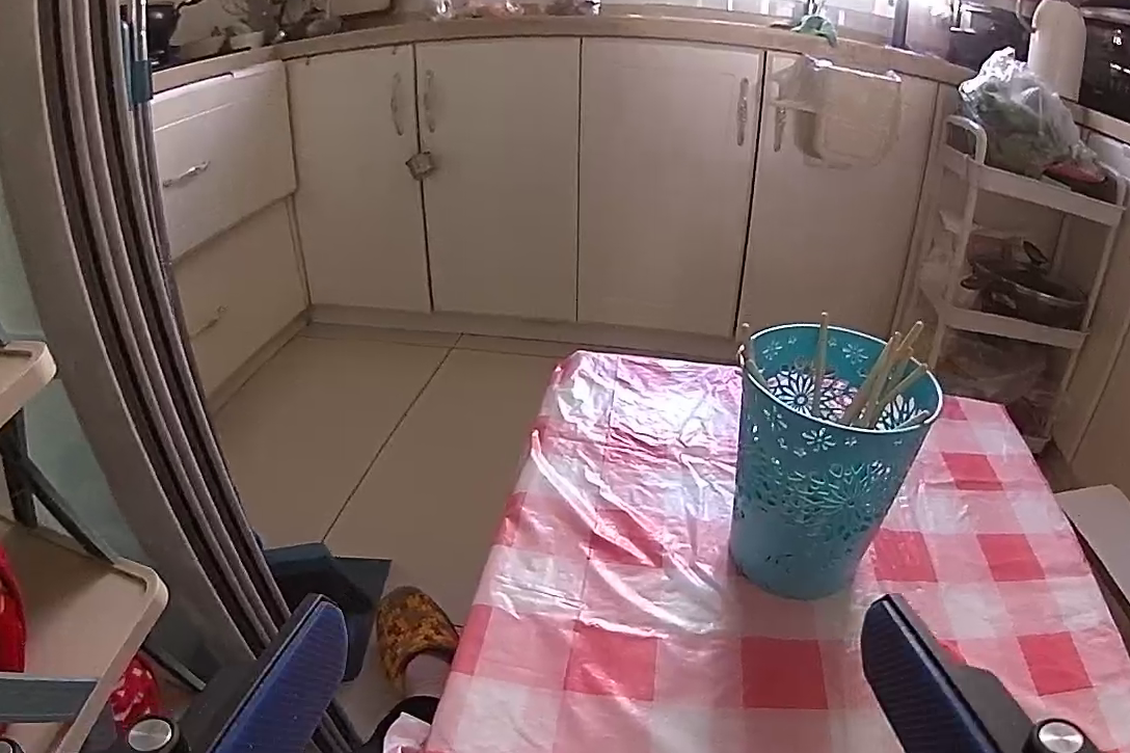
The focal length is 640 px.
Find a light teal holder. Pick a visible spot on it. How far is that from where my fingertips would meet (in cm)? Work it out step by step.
Where the fingertips would meet: pixel (598, 587), depth ≈ 13.1 cm
Light teal holder: pixel (824, 474), depth ≈ 35.3 cm
Forward = object depth - fingertip depth = 35.3 - 13.1 = 22.2 cm
Right of the fingertips ≈ 13.0 cm
Down from the fingertips ≈ -0.4 cm
Total distance = sqrt(forward^2 + right^2 + down^2) = sqrt(22.2^2 + 13.0^2 + (-0.4)^2) = 25.7 cm
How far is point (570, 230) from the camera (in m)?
1.371
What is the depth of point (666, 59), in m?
1.123
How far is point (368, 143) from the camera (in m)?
1.304
